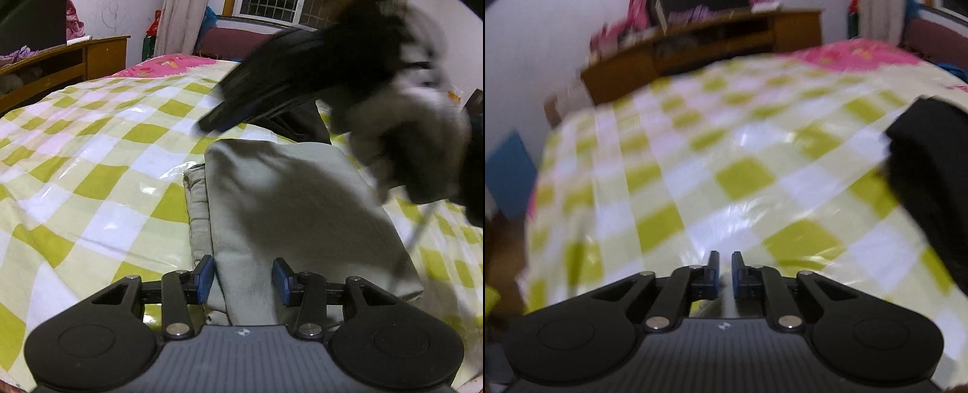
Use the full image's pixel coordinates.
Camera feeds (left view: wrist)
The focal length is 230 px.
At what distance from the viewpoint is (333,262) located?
0.162 metres

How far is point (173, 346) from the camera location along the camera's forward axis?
51 mm

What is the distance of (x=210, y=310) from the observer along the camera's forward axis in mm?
135

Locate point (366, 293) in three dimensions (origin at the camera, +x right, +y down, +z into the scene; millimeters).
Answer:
(53, 37, 83)

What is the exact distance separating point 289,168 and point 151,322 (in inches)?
7.22

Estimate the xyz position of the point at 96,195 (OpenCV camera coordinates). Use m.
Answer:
(-0.160, -0.014, 0.205)

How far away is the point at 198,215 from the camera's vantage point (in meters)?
0.187

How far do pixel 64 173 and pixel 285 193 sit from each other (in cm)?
27.0

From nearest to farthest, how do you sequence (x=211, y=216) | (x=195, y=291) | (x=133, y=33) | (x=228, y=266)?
(x=195, y=291), (x=228, y=266), (x=211, y=216), (x=133, y=33)

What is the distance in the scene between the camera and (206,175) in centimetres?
20.1

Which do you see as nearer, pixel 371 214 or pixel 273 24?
pixel 371 214

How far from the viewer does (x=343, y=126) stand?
0.134 metres

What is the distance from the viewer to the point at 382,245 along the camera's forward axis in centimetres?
17.1

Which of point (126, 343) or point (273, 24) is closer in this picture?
point (126, 343)

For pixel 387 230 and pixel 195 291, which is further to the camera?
pixel 387 230

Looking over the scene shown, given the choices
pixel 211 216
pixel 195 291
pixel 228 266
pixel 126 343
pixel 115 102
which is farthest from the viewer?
pixel 115 102

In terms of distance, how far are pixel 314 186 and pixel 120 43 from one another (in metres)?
1.559

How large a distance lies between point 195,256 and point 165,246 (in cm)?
3.3

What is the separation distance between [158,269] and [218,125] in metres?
0.118

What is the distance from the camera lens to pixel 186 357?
47 millimetres

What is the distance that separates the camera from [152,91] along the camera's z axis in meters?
0.451

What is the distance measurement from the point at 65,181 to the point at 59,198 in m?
0.032

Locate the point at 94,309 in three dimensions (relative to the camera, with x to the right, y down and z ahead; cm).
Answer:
(-5.2, 3.5, 5.9)
